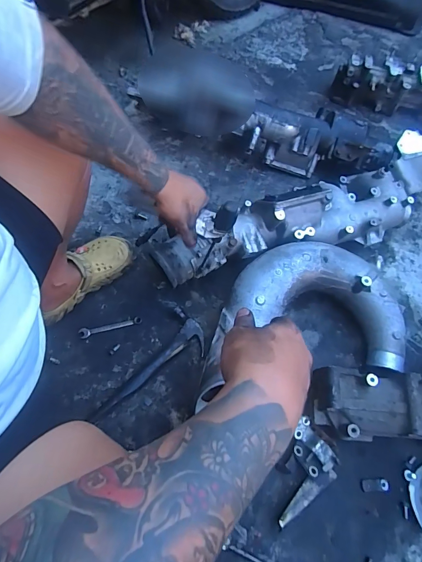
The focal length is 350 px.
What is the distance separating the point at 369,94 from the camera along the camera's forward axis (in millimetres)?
1155

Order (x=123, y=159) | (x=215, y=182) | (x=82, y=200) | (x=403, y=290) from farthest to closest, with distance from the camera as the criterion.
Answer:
(x=215, y=182) → (x=403, y=290) → (x=82, y=200) → (x=123, y=159)

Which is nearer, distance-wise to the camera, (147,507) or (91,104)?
(147,507)

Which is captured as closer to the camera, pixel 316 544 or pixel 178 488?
pixel 178 488

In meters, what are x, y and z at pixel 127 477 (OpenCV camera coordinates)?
(-0.051, 0.119, 0.213)

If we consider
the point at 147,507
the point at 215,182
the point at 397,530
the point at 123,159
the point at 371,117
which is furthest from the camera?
the point at 371,117

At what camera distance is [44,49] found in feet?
1.06

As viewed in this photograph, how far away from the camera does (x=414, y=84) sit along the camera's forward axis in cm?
109.7

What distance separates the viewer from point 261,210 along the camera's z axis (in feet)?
2.66

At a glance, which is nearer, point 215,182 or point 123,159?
point 123,159

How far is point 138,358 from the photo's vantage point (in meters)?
0.78

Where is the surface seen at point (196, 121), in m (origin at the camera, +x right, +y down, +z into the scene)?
(-0.047, -0.516, 1.101)

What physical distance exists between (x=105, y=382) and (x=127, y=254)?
0.965 feet

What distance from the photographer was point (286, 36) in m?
1.35

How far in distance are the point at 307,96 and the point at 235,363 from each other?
4.105 feet

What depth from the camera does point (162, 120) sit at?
3.708 ft

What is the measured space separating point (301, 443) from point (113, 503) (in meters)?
0.59

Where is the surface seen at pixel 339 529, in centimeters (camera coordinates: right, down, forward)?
(24.4, 46.9, 66.9)

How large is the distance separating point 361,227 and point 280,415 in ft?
2.34

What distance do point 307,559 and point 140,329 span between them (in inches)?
21.37

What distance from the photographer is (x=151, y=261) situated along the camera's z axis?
35.45 inches

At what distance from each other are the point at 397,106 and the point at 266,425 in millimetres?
1306

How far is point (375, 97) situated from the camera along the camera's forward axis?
116.0 cm
